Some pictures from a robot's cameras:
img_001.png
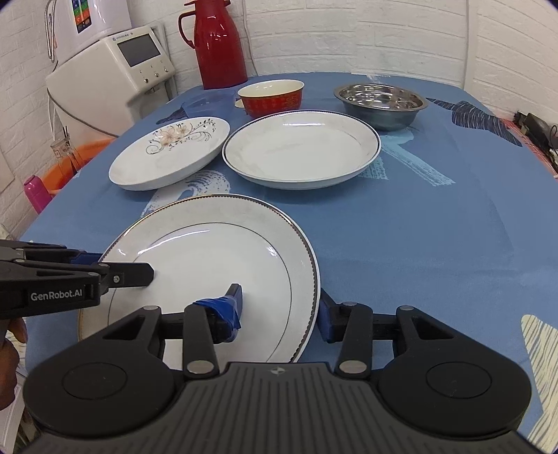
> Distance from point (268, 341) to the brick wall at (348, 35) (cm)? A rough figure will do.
Approximately 79 cm.
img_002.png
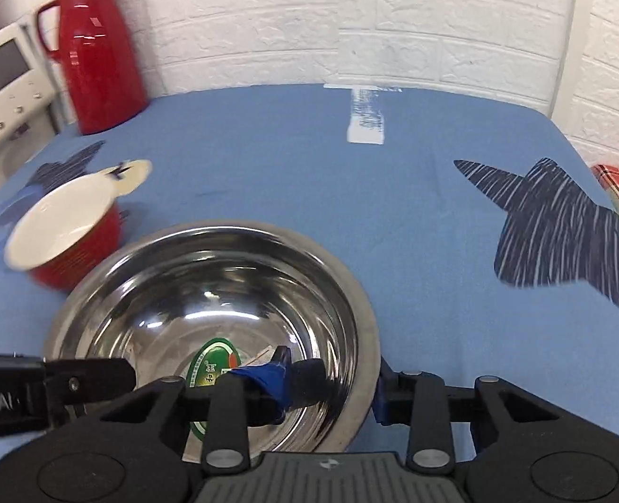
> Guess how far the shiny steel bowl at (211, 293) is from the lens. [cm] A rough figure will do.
Approximately 17 cm.
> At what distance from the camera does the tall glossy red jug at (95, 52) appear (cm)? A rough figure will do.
Approximately 42 cm.
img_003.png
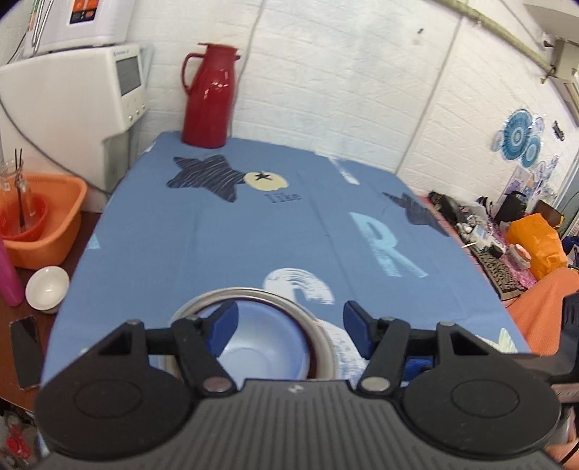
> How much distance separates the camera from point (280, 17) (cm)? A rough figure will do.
Approximately 59 cm.
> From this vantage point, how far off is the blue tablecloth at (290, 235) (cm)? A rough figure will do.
Approximately 49 cm.
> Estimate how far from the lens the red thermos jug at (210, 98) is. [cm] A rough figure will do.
Approximately 63 cm.
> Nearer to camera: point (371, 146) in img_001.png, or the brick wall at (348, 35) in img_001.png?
Point (371, 146) in img_001.png.
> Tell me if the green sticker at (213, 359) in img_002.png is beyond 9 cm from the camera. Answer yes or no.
Yes.
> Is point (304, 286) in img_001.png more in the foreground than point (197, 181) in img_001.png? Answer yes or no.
Yes.
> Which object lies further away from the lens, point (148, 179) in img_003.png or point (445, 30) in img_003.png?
Point (445, 30) in img_003.png.
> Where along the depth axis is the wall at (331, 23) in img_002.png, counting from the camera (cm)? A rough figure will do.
Approximately 45 cm.
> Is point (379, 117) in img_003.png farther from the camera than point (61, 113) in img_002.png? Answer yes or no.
Yes.
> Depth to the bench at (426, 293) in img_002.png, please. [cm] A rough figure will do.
Approximately 22 cm.
